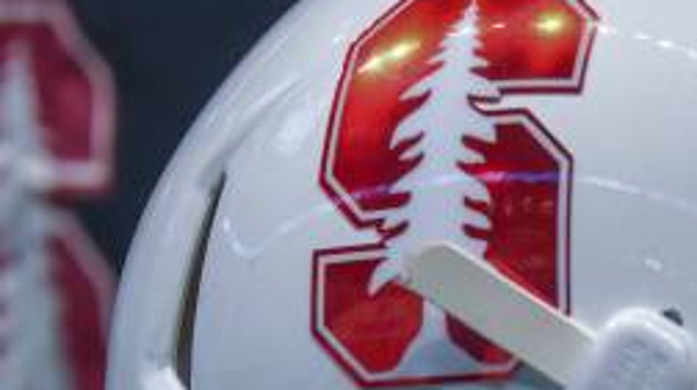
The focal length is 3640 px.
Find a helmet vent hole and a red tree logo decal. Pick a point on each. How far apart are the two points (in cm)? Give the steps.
Helmet vent hole: at (194, 289), depth ≈ 82.4 cm
Red tree logo decal: at (446, 170), depth ≈ 77.7 cm
Gap in the image plane ≈ 6.6 cm
Depth gap = 82.4 − 77.7 = 4.7 cm
Straight-line distance = √(gap in the image plane² + depth gap²) = √(6.6² + 4.7²) = 8.1 cm
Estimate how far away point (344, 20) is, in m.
0.810
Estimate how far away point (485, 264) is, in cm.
76.8
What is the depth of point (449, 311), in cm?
76.9
